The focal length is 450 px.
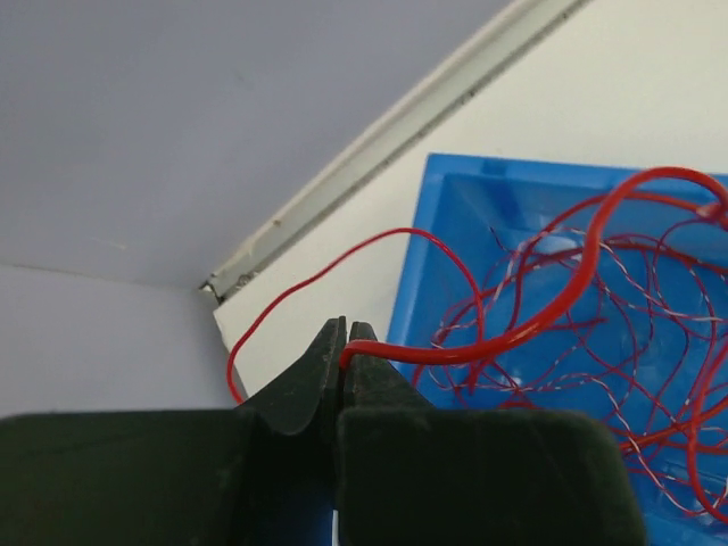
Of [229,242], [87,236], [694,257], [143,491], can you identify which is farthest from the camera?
[229,242]

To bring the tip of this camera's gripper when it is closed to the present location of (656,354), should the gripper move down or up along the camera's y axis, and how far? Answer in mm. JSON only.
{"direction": "down", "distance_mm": 30}

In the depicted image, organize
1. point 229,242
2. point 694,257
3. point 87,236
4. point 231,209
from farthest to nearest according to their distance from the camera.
point 229,242 → point 231,209 → point 87,236 → point 694,257

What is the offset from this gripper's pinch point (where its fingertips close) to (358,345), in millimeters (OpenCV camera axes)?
(4, 1, -34)

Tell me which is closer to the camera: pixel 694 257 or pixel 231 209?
pixel 694 257

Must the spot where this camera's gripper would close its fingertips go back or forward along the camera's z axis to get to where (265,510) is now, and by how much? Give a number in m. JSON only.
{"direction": "back", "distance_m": 0.105}

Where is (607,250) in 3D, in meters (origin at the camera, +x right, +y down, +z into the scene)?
(0.157, -0.019, 0.288)

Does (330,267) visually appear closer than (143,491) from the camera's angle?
No

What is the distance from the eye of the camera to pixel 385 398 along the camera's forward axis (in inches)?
3.22

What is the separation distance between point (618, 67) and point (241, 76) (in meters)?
0.26

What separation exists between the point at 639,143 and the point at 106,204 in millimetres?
371

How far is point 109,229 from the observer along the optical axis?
33.9 cm

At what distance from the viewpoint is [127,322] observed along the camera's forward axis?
0.38 m

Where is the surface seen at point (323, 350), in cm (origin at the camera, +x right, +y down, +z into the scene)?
(-1.1, 1.8, 11.1)

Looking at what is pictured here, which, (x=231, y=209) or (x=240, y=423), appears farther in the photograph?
(x=231, y=209)

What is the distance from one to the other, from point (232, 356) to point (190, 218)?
0.435 ft

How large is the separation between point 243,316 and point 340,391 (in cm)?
35.5

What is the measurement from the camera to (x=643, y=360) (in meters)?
0.27

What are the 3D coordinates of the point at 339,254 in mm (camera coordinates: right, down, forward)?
(-24, -22, 386)

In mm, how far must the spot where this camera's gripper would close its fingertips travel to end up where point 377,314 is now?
213

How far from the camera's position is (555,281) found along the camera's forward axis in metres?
0.30

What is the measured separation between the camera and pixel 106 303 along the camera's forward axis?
37.0cm

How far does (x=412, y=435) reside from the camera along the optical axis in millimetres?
32

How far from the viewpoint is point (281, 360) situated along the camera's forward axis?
1.311 feet

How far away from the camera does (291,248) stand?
41.2 centimetres

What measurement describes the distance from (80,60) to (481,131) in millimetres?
263

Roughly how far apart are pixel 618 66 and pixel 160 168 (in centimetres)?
32.9
